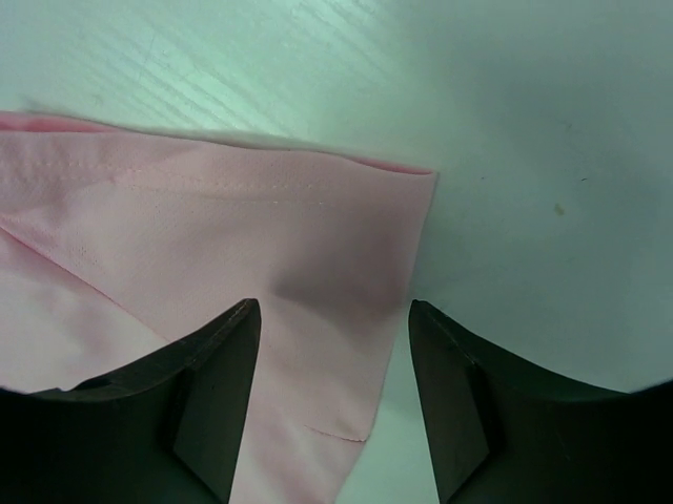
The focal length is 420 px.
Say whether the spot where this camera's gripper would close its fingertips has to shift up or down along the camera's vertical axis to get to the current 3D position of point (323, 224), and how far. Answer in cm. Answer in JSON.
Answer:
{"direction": "up", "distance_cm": 3.0}

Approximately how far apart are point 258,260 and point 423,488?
151 millimetres

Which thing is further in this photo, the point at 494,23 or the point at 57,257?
the point at 57,257

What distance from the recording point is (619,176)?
124 millimetres

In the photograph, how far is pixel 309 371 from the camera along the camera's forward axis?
0.610 feet

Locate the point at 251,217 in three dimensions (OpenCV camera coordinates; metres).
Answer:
(-0.030, -0.012, 0.154)

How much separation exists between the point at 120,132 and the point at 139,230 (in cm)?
3.9

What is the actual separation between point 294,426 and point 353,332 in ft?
0.234

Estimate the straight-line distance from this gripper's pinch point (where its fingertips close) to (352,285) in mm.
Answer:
15

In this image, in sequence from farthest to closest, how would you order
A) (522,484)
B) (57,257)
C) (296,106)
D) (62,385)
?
(62,385), (57,257), (296,106), (522,484)

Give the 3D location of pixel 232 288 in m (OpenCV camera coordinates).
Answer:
(-0.041, 0.016, 0.172)

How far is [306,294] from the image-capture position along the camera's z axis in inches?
6.54

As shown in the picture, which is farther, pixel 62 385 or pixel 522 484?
pixel 62 385

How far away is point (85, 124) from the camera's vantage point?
0.147 meters

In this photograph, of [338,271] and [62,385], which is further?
[62,385]

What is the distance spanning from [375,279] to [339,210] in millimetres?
31

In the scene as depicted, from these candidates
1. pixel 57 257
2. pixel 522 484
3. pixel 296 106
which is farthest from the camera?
pixel 57 257

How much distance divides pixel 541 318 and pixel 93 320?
0.197 m

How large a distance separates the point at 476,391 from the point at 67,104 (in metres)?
0.159

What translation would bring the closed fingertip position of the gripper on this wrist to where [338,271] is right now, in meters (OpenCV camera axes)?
(0.002, -0.013, 0.009)

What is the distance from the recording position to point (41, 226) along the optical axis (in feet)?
0.572

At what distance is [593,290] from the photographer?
0.469 feet

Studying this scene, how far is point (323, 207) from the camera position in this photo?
14.7cm

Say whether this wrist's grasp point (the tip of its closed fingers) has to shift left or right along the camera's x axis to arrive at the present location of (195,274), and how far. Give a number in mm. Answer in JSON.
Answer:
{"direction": "left", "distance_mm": 57}

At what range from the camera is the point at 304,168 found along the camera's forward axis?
0.141m

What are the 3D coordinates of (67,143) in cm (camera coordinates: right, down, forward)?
(-9.9, -4.0, 15.3)

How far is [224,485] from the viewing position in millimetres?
104
